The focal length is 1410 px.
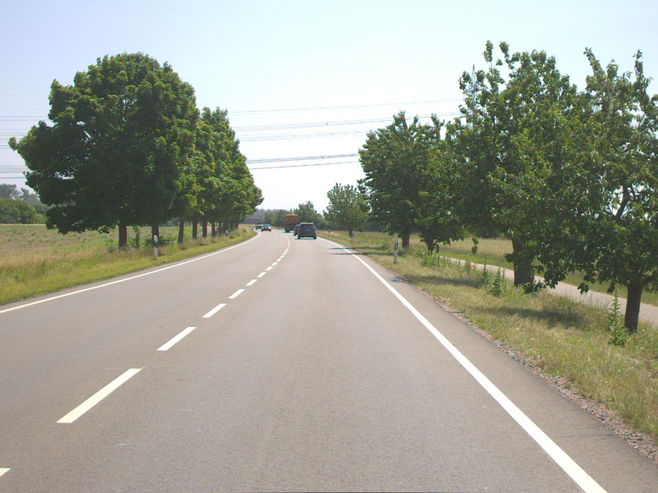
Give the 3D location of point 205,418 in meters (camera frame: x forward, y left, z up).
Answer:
(10.95, 0.96, -1.32)

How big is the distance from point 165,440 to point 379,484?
87.5 inches

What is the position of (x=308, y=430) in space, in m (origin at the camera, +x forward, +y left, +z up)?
(10.39, 0.15, -1.35)

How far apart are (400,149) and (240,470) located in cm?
6694

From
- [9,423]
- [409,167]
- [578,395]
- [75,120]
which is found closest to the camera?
[9,423]

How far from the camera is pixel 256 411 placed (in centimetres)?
1137

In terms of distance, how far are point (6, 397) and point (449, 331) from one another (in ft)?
29.4

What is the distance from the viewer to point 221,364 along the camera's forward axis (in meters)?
15.1

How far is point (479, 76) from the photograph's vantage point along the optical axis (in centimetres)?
4023

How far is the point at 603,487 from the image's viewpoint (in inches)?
324

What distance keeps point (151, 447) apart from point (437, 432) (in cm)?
215

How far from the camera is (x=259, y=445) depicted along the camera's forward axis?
31.6ft

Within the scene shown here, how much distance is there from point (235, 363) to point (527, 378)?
3.18 m

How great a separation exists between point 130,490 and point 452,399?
4.78 m

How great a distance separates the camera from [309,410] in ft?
37.6

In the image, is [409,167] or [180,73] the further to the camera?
[409,167]

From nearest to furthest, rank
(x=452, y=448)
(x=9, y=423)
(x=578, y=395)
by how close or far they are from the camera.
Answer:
(x=452, y=448)
(x=9, y=423)
(x=578, y=395)

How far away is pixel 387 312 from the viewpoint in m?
24.4

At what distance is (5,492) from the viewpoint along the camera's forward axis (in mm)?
7981

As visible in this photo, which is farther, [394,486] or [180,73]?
[180,73]

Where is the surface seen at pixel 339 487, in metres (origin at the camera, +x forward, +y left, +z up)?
(8.22, -0.06, -1.40)

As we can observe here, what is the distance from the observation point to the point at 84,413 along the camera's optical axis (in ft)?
36.8

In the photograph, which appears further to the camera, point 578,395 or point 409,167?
point 409,167
